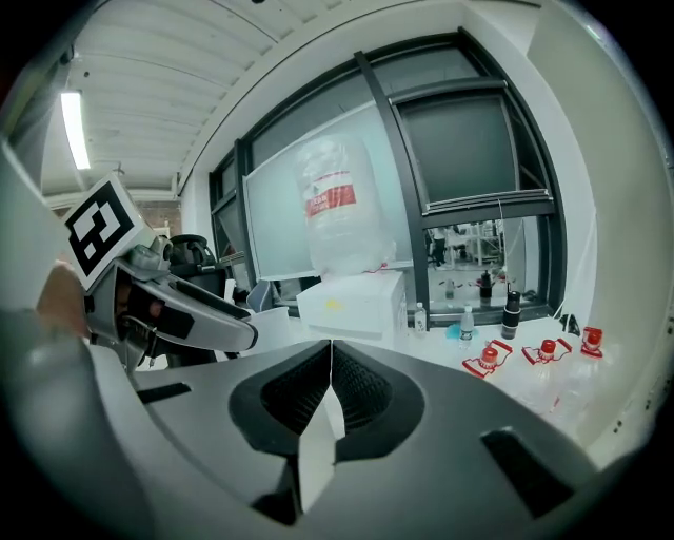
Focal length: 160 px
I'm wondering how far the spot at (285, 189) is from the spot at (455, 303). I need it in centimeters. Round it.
Roughly 172 cm in a straight line.
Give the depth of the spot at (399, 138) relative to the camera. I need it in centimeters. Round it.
I'd say 75 cm.
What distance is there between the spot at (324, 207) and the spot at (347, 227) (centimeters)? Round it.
I get 9 cm.
